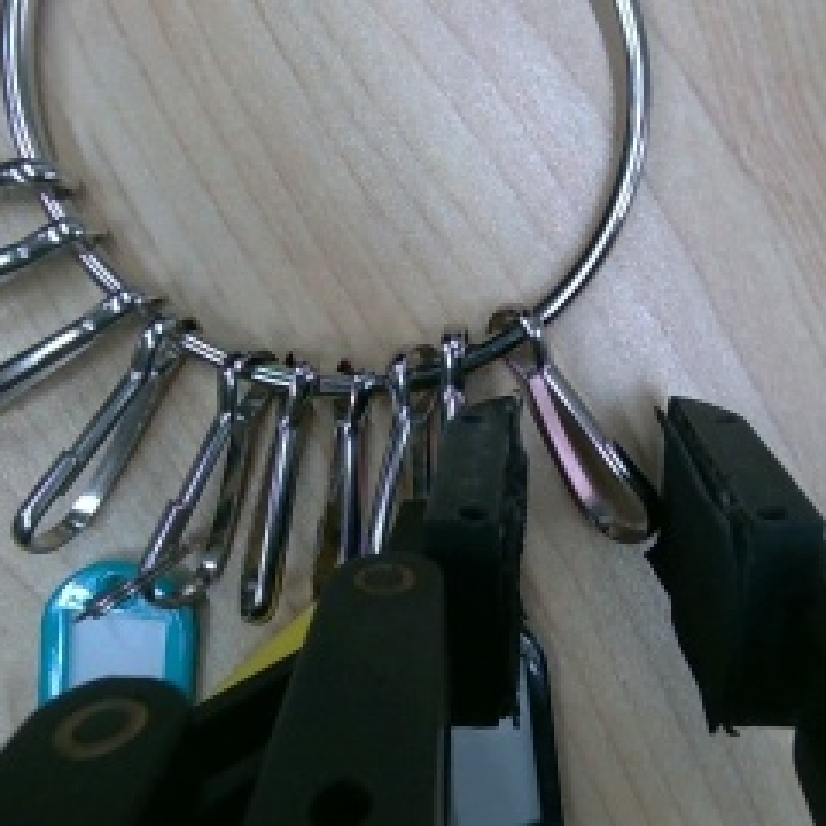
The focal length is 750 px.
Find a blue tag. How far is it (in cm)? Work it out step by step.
Position in the image: (118, 634)
Edge pixels: (43, 633), (197, 625)
Size in pixels = √((197 - 43)² + (633 - 625)²) = 154 px
Real size ≈ 2.2 cm
Distance from the camera = focal length × real size / size in pixels = 750 × 2.2 / 154 = 10.7 cm
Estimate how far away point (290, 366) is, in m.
0.106
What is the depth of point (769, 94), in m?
0.110
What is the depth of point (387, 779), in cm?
4.9
